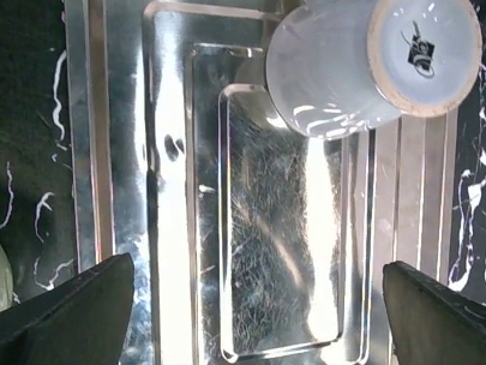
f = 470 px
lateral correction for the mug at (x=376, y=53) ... Right
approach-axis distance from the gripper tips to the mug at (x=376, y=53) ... 107 mm
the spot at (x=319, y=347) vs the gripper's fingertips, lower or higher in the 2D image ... Lower
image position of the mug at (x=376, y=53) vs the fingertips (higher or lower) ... Higher
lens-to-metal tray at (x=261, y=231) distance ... 302 mm
